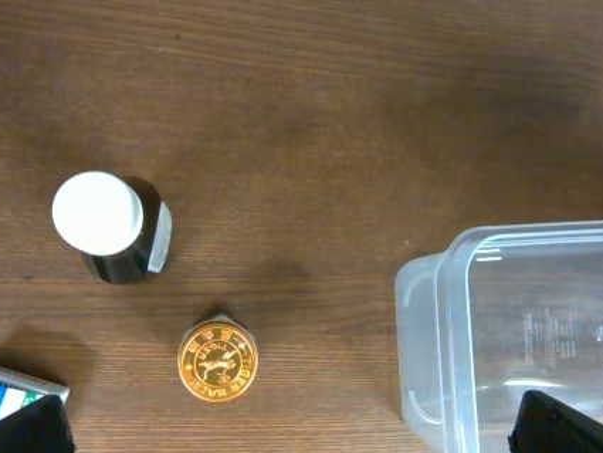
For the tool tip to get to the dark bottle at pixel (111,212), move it three inches to the left, zero inches up and three inches forward.
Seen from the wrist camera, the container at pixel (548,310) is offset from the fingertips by seven inches to the right.
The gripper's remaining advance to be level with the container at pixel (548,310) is eight inches.
